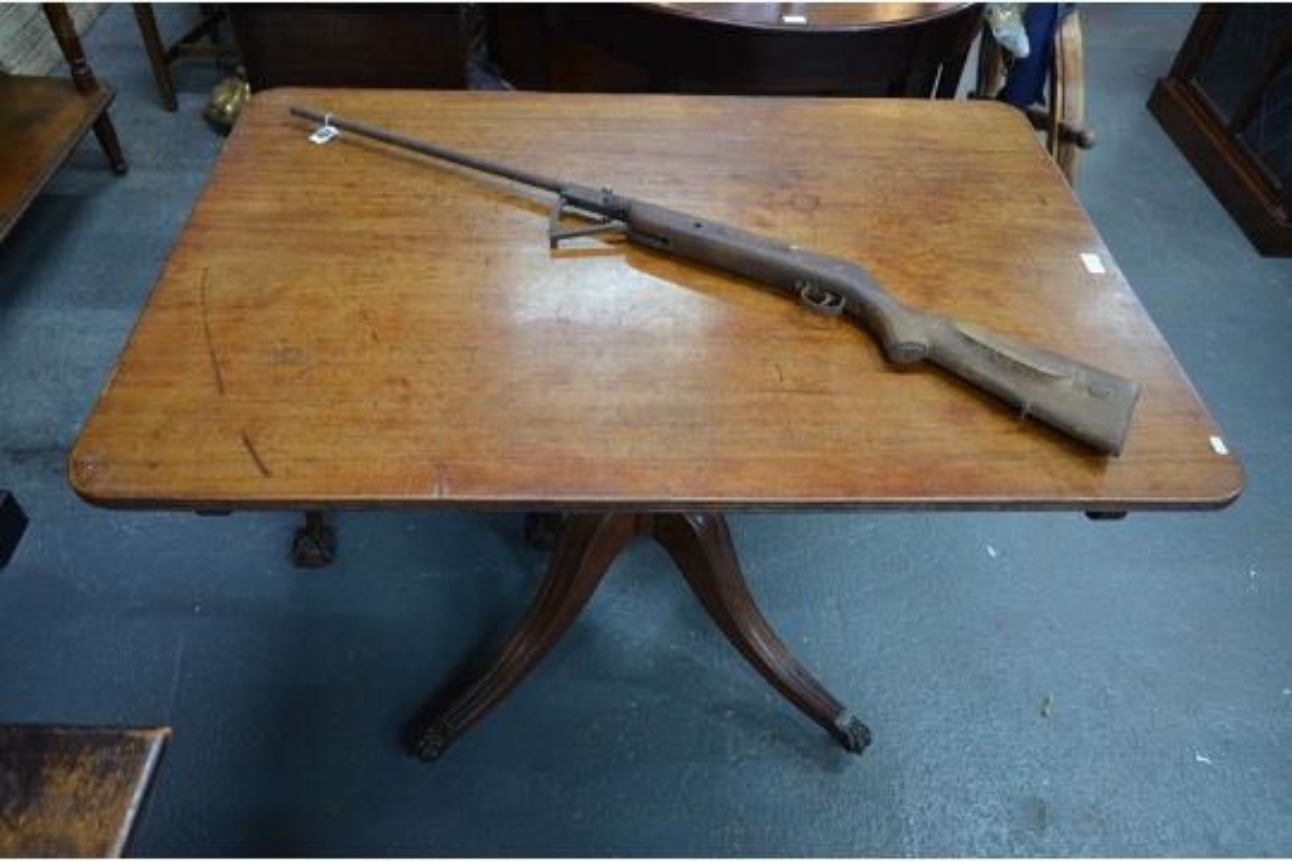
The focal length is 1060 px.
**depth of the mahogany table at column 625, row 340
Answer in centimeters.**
About 120.7 centimeters.

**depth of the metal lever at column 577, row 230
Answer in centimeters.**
About 130.6 centimeters.

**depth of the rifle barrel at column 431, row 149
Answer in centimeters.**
About 138.7 centimeters.

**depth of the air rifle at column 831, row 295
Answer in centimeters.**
About 123.8 centimeters.

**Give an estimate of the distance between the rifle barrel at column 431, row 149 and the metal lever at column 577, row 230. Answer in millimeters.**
About 244 millimeters.

